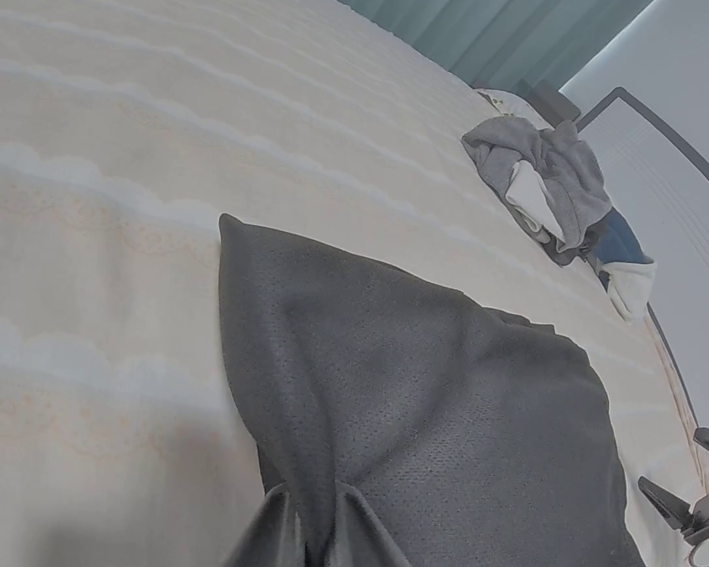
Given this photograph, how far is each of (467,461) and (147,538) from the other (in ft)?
0.420

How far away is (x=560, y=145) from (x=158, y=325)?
21.82 inches

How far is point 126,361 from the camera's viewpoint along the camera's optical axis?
0.089m

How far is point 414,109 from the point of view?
1.463ft

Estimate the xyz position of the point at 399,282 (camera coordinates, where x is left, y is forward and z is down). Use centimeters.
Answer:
(-2.2, 16.5, -0.1)

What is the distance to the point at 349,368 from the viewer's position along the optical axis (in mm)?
128

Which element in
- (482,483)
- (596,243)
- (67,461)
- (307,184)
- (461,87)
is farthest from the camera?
(461,87)

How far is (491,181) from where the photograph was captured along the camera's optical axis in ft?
1.403

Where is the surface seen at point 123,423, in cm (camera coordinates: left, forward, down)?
(6.6, 7.9, 4.0)

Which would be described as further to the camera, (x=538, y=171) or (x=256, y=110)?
(x=538, y=171)

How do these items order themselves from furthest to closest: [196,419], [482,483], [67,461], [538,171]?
[538,171], [482,483], [196,419], [67,461]

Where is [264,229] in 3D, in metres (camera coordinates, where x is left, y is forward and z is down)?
(0.038, 0.141, -0.023)

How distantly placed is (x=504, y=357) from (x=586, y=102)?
1.732 m

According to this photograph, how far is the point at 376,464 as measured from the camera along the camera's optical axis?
0.369ft

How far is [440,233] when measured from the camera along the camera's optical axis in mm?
262

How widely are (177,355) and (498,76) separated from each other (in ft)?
6.190

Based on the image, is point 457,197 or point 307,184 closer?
point 307,184

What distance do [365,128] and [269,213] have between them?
0.593 feet

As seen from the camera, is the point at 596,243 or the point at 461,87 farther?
the point at 461,87

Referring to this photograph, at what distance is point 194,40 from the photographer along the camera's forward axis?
0.233m

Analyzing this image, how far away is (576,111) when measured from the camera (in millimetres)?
1340

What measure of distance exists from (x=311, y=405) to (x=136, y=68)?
22.8 centimetres

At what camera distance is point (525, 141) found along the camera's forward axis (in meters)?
0.460
